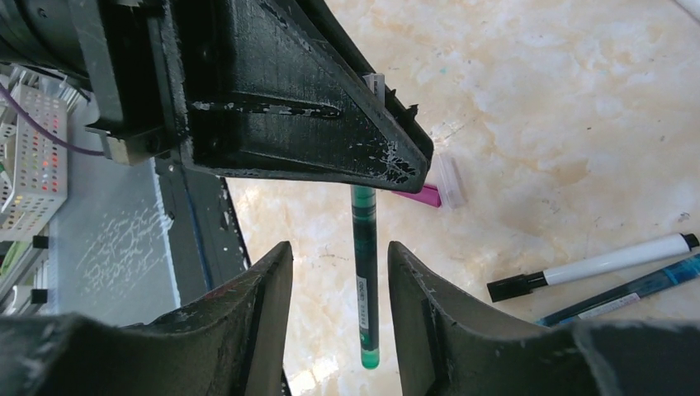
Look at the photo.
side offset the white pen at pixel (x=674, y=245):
Right 168 mm
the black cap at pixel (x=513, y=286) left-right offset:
Right 103 mm
